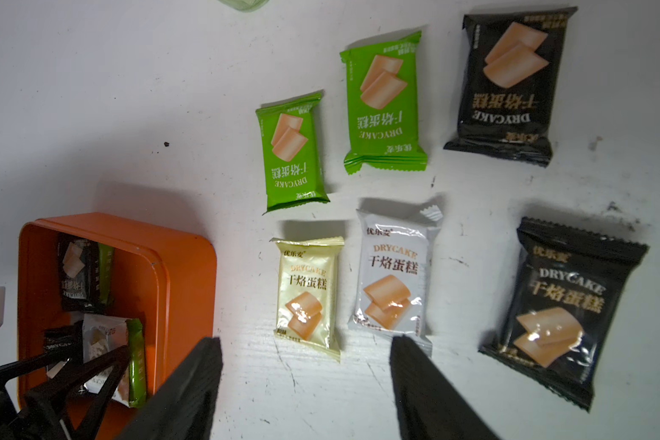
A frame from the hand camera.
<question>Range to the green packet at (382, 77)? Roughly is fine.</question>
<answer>18 cm.</answer>
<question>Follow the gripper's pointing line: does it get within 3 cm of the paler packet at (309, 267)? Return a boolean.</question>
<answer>False</answer>
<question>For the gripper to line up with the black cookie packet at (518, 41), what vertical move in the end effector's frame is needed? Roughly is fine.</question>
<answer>Up: 9 cm.</answer>
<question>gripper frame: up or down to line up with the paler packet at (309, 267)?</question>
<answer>Down.</answer>
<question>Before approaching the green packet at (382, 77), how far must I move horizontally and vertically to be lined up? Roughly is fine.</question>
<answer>Right: 5 cm and up: 7 cm.</answer>
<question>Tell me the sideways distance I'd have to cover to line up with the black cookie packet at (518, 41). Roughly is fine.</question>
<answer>Right: 12 cm.</answer>
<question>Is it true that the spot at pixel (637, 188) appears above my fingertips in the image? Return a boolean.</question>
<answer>True.</answer>
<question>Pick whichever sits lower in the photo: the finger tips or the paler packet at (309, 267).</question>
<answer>The finger tips.</answer>
